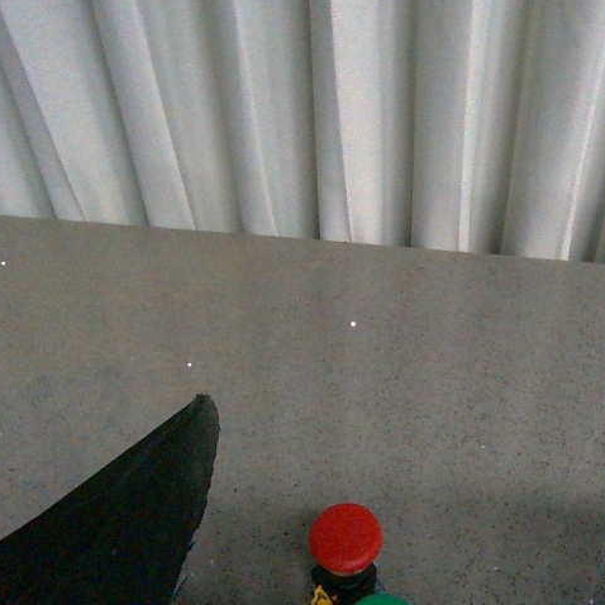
How much should the end effector move right or left, up or down, and forward or back to get to the red button at pixel <347, 538>?
1) right: 1 inch; down: 7 inches; forward: 4 inches 2) left: 1 inch; up: 7 inches; forward: 4 inches 3) right: 1 inch; up: 7 inches; forward: 4 inches 4) left: 1 inch; down: 7 inches; forward: 4 inches
4
